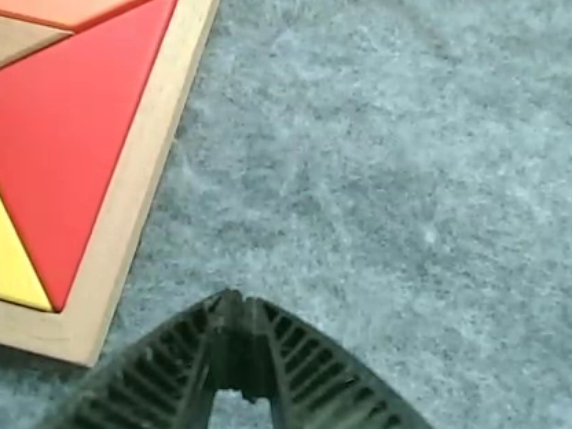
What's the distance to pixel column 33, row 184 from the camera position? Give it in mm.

156

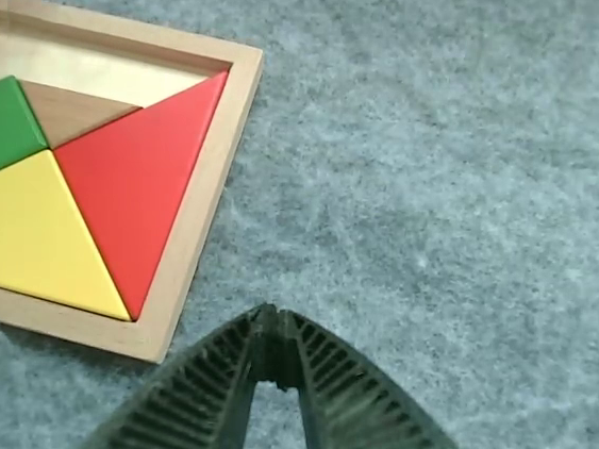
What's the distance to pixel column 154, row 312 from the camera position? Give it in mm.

149

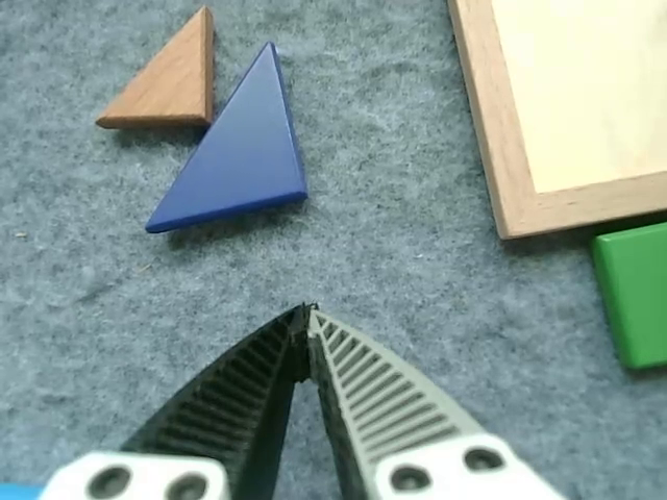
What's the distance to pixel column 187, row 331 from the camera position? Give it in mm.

141

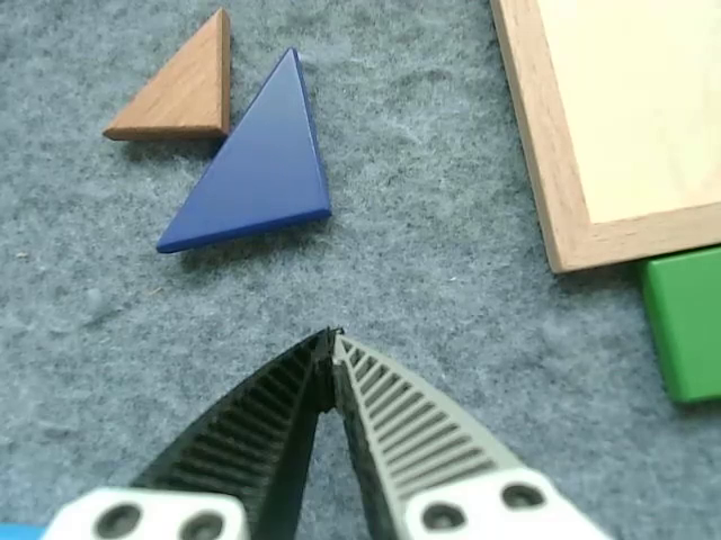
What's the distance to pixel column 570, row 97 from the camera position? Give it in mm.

132

